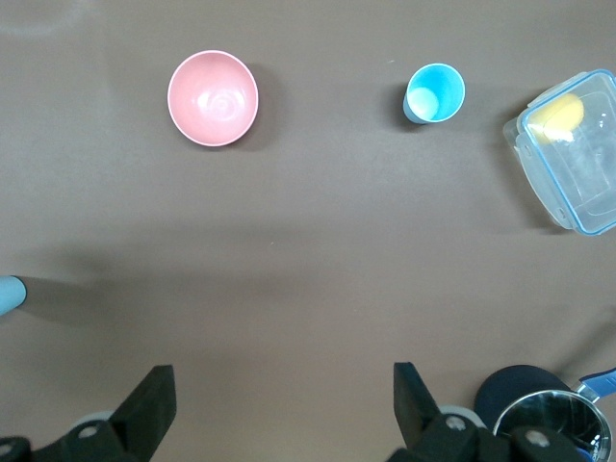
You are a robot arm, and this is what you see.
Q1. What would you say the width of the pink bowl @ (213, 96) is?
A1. Maybe 13.2 cm.

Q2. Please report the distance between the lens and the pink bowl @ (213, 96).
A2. Its depth is about 57.3 cm.

